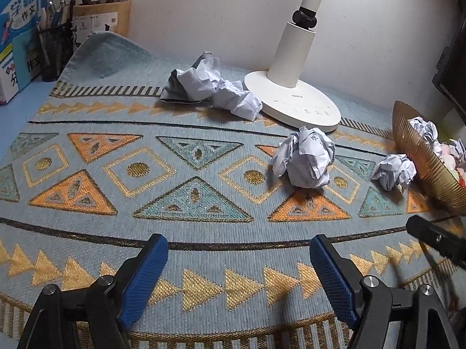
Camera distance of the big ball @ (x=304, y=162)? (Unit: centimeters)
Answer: The depth is 17.1 cm.
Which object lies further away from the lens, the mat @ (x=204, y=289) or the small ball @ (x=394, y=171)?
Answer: It would be the small ball.
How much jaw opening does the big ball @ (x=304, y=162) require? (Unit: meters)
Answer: About 0.051 m across.
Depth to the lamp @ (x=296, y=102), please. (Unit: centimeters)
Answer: The camera is 28.4 cm from the lamp @ (x=296, y=102).
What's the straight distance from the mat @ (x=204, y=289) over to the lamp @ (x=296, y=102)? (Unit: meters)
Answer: I'd say 0.261 m.
